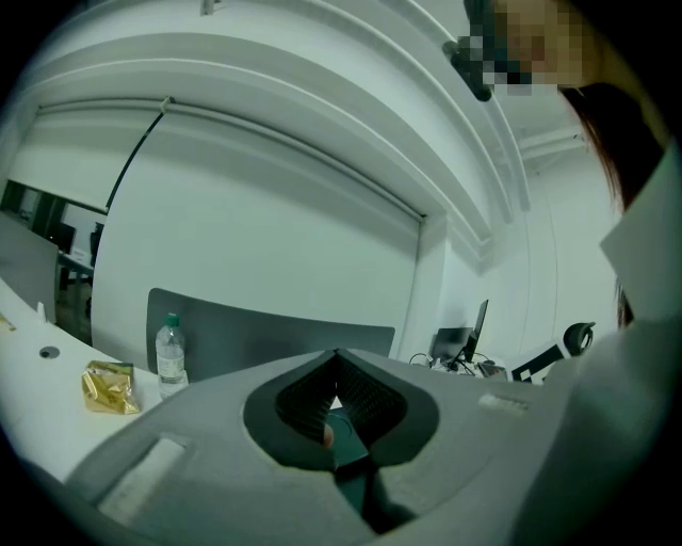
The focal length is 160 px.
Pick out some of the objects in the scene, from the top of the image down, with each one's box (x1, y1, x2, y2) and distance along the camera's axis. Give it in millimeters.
1. gray desk divider: [146, 288, 394, 382]; 339 mm
2. black computer monitor: [462, 300, 488, 363]; 754 mm
3. black computer monitor: [431, 327, 472, 360]; 913 mm

